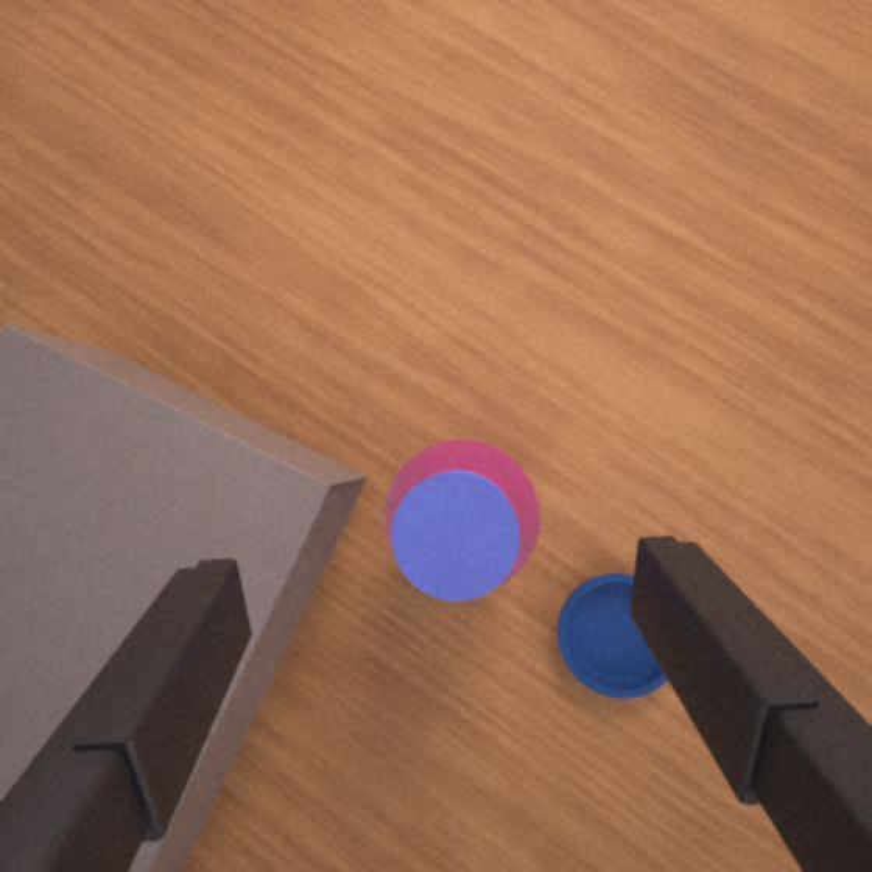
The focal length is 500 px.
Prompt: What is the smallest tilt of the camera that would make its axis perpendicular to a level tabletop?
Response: about 6 degrees

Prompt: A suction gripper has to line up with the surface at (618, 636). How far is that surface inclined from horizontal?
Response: about 0 degrees

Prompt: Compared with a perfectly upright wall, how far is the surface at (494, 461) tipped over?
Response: about 25 degrees

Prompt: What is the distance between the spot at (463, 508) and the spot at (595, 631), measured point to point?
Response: about 0.14 m

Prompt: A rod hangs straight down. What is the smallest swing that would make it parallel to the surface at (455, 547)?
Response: about 90 degrees

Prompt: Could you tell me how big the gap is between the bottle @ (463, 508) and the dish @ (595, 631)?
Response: about 0.04 m

